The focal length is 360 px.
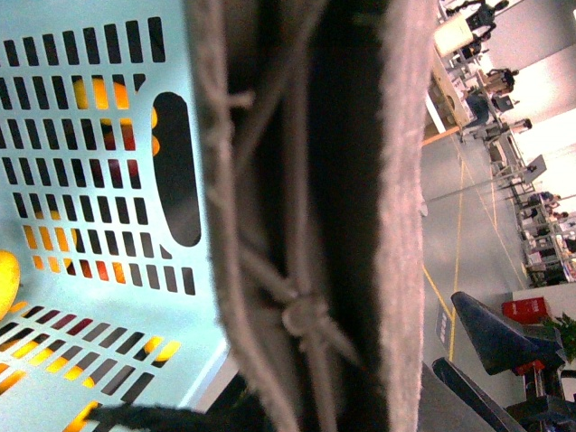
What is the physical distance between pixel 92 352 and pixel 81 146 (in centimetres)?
14.7

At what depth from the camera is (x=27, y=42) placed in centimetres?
24.9

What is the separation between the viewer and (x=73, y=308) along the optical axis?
0.288 meters

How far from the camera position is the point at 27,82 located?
0.258 m

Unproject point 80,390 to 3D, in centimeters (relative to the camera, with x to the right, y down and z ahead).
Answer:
(-13.1, 11.0, 22.4)

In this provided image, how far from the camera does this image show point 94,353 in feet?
0.813

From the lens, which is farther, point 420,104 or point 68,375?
point 68,375

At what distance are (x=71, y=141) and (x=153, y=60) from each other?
0.092m

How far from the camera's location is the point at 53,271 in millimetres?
307

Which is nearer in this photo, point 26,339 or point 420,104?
point 420,104

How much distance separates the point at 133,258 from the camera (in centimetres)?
28.1

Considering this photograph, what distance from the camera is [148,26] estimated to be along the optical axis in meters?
0.223

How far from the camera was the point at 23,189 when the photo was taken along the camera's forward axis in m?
0.286

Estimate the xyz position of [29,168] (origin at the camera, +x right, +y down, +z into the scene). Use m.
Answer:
(-0.202, -0.037, 0.280)

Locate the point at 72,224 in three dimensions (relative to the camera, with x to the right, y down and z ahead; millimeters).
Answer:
(-171, 7, 285)

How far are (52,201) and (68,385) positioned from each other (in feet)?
0.459

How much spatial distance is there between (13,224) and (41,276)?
0.049 metres

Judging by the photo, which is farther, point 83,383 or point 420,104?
point 83,383

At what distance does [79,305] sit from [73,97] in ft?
0.534

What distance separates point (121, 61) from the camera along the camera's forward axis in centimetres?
23.4

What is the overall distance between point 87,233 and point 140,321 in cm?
8.2
